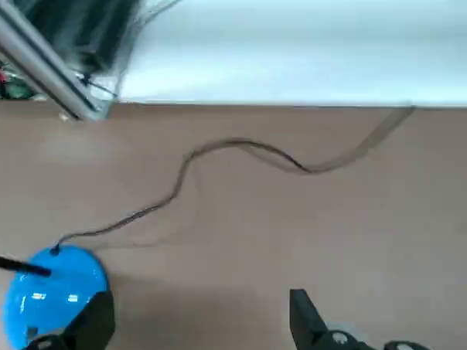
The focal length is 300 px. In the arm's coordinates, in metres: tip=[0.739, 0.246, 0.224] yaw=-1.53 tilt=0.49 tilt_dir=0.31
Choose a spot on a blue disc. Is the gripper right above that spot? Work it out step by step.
Blue disc: pixel (42, 304)
Spot straight below the gripper: (240, 294)
Gap right in the image ≈ -0.236 m
Gap up in the image ≈ -0.009 m
Image right, in the arm's axes = (cos(yaw), sin(yaw)) = (cos(-1.53), sin(-1.53)) = (0.041, -0.999)
Image up, in the arm's axes = (-sin(yaw), cos(yaw)) = (0.999, 0.041)
Move = gap right × image right + gap up × image up = -0.236 × (0.041, -0.999) + (-0.009) × (0.999, 0.041) = (-0.019, 0.235) m
New position = tip + move = (0.739, 0.246) + (-0.019, 0.235) = (0.720, 0.481) m
Length of the move = √((-0.019)² + 0.235²) = 0.236 m
Lined up (within 0.02 m)? 0.236 ≥ 0.02, so no
